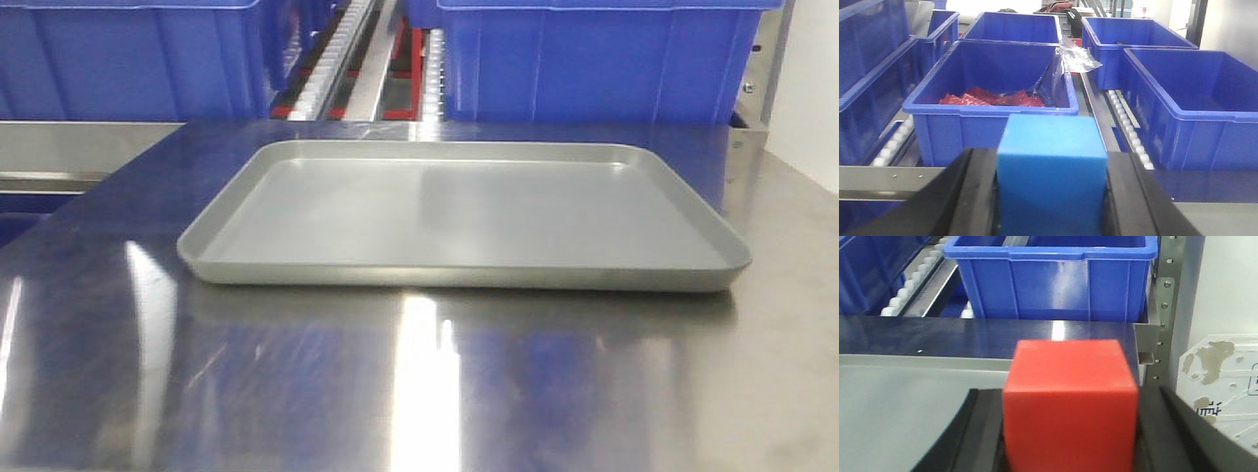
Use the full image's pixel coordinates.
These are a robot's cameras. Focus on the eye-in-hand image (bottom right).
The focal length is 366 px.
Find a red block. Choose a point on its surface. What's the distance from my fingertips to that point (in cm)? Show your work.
Where the fingertips would meet: pixel (1067, 405), depth ≈ 12.0 cm
Red block: pixel (1069, 419), depth ≈ 9.2 cm
Ahead = object depth - fingertip depth = 9.2 - 12.0 = -2.8 cm
Right of the fingertips ≈ 0.0 cm
Down from the fingertips ≈ -0.4 cm
Distance = sqrt(ahead^2 + right^2 + down^2) = sqrt((-2.8)^2 + 0.0^2 + (-0.4)^2) = 2.8 cm
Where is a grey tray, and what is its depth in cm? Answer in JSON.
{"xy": [883, 398], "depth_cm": 47.5}
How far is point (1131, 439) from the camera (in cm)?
9.6
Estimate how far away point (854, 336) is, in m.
0.62
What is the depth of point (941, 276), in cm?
79.3
